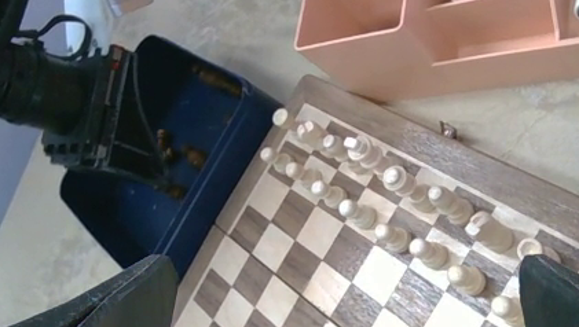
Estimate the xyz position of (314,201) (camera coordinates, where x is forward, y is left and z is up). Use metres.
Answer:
(0.436, -0.019, -0.028)

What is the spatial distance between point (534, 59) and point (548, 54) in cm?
1.1

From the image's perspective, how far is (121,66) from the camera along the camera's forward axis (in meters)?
0.495

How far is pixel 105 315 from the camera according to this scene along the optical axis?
109mm

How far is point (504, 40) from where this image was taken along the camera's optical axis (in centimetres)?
39.1

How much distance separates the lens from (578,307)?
0.104m

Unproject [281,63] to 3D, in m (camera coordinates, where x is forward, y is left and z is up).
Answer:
(0.551, 0.006, 0.089)

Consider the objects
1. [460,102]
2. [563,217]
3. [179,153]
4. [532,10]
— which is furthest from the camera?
[179,153]

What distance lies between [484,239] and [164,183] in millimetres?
310

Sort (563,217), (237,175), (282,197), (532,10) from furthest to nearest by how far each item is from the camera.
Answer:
(237,175) > (282,197) > (532,10) > (563,217)

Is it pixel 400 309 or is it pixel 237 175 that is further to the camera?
pixel 237 175

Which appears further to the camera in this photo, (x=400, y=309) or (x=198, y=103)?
(x=198, y=103)

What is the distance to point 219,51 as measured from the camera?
617 millimetres

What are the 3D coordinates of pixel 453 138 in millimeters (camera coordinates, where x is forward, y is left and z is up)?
(392, -109, 17)

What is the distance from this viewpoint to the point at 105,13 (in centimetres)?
48.8

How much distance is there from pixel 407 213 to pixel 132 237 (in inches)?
12.33

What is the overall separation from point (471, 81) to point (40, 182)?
55.9 centimetres

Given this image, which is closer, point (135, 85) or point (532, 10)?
point (532, 10)

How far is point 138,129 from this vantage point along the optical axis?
520mm

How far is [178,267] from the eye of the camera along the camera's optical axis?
19.29 inches

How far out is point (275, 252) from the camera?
1.450 ft

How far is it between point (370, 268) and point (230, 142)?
158 mm

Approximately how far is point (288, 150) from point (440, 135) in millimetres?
130
